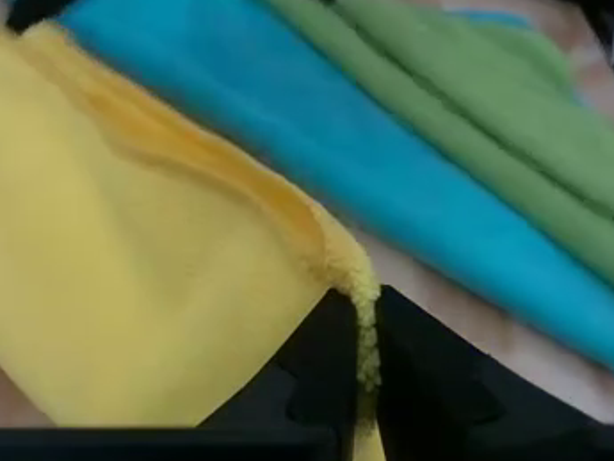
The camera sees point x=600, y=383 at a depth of 24.5 cm.
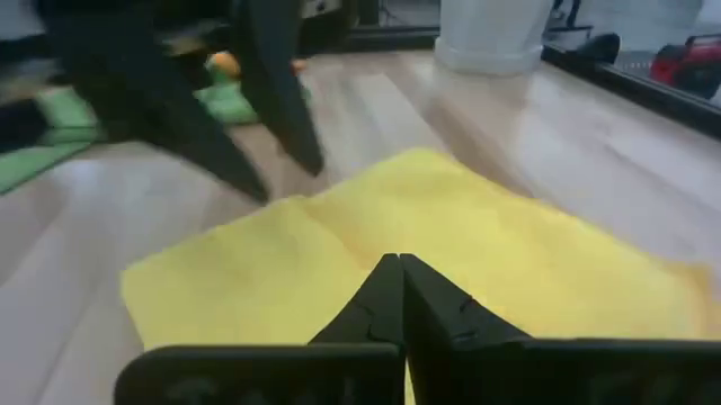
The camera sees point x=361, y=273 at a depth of 17.7 cm.
